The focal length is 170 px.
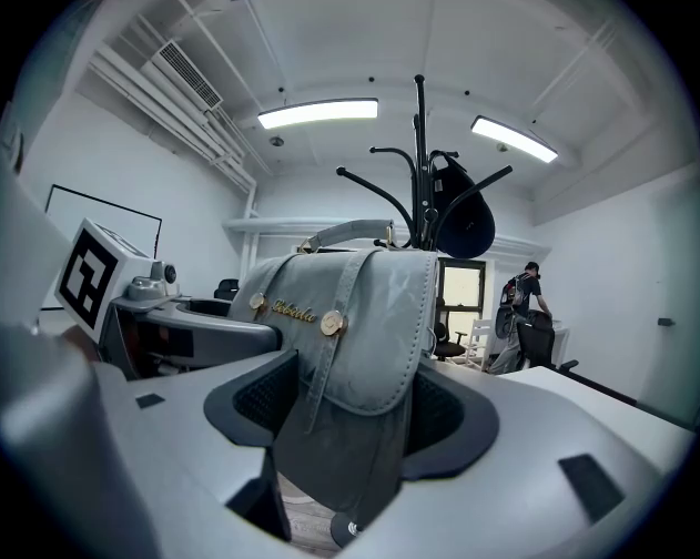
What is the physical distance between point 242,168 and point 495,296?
440.0cm

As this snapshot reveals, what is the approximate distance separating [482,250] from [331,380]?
0.363 meters

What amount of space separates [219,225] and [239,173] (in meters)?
0.861

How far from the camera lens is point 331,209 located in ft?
8.036

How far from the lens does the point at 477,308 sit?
250.1 cm

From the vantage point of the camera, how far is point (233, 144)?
160.1cm

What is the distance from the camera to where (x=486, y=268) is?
2470 mm

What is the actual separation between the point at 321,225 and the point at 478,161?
2.512m

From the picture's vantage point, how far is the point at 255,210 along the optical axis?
8.358ft

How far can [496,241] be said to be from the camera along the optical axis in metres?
1.979

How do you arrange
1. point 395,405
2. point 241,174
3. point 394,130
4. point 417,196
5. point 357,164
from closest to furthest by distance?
point 395,405 < point 417,196 < point 394,130 < point 241,174 < point 357,164

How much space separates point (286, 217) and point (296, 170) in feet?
3.541

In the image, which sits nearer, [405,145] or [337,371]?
[337,371]

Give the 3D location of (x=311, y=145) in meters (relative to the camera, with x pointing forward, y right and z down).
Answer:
(2.060, -0.575, -1.982)

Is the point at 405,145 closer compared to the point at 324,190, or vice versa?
the point at 405,145

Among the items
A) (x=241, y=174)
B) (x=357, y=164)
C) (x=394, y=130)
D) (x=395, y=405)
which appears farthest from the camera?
(x=357, y=164)

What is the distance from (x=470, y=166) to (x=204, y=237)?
4.104 m

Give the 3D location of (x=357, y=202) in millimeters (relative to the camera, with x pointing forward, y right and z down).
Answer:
(2410, 118, -1173)

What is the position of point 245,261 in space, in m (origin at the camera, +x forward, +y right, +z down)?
(2.595, -1.785, -0.310)

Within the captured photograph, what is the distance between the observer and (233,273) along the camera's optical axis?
2653mm

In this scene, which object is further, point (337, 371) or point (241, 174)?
point (241, 174)

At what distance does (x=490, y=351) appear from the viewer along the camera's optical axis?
2129 mm

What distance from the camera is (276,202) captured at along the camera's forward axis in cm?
254.4
